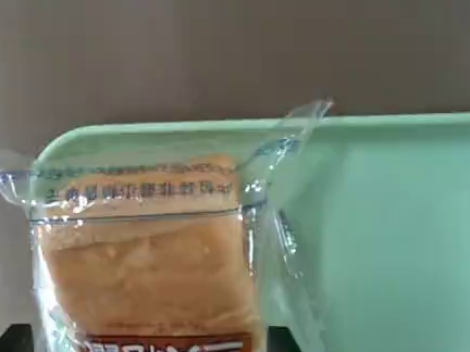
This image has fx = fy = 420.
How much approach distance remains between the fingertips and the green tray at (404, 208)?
1.8 cm

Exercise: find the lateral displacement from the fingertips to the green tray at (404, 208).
right by 9.9 cm

